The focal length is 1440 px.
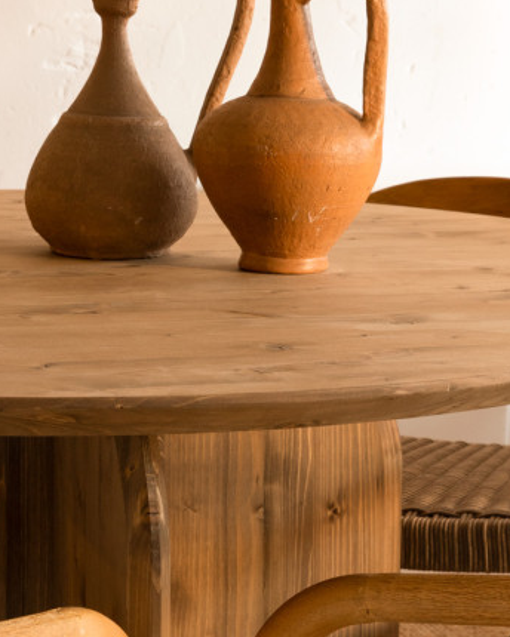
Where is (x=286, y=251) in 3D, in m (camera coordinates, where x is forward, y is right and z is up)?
(1.38, 0.03, 0.06)

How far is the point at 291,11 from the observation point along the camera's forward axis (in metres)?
1.34

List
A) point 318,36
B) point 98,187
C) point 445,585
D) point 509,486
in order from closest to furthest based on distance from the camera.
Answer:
point 445,585
point 98,187
point 509,486
point 318,36

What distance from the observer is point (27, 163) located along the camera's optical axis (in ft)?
9.72

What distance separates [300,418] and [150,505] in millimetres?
218

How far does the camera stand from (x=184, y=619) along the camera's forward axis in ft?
4.21

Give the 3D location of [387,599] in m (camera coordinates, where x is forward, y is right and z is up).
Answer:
(0.95, 0.09, -0.19)

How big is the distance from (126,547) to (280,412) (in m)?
0.27

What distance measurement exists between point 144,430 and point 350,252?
67 centimetres

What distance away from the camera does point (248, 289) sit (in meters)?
1.32

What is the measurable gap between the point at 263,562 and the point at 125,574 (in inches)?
8.3

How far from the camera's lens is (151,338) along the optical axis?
110cm

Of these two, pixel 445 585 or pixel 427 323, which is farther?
pixel 427 323

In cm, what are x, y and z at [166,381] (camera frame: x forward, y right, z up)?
(96, -6, -4)

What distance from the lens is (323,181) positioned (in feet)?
4.29

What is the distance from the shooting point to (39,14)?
2.89 metres

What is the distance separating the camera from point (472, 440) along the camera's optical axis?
323 cm

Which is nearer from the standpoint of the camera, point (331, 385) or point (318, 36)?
point (331, 385)

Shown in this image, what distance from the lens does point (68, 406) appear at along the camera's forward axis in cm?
91

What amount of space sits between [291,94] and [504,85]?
76.0 inches

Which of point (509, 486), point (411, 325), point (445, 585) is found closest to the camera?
point (445, 585)

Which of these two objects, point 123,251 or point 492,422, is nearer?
point 123,251

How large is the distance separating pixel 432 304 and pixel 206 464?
246 mm
